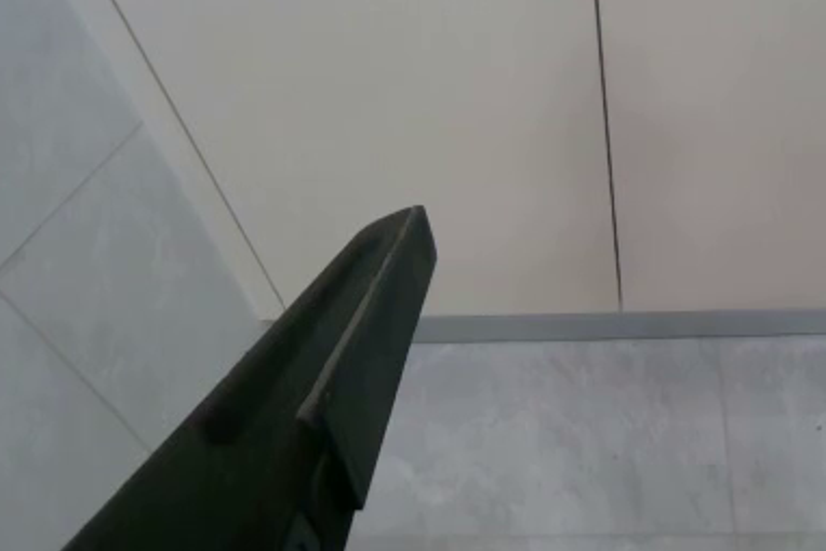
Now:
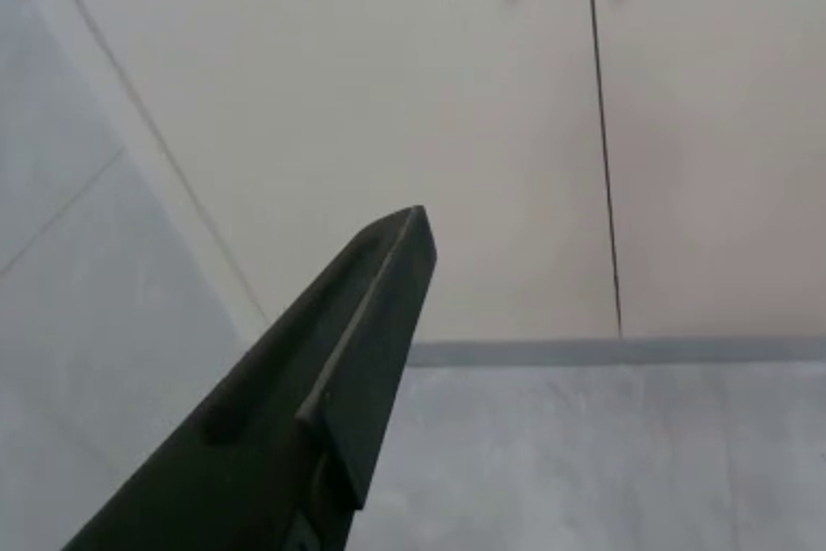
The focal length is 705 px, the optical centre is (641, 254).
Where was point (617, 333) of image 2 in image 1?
[617, 308]
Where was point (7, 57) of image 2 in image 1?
[33, 33]
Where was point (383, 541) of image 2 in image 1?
[390, 508]
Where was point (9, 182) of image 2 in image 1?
[36, 154]
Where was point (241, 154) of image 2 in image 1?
[254, 130]
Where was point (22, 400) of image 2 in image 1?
[50, 362]
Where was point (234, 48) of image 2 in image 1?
[249, 26]
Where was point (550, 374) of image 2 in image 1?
[552, 351]
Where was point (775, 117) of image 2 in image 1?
[769, 94]
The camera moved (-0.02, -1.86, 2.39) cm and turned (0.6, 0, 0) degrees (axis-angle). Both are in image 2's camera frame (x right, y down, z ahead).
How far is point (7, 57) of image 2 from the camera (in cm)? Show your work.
Same point in image 1: (33, 33)
Lens distortion: too large to triangulate
Estimated depth ~ 50.9 cm
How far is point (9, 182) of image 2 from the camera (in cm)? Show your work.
Same point in image 1: (36, 154)
Lens distortion: too large to triangulate
Estimated depth ~ 51.0 cm
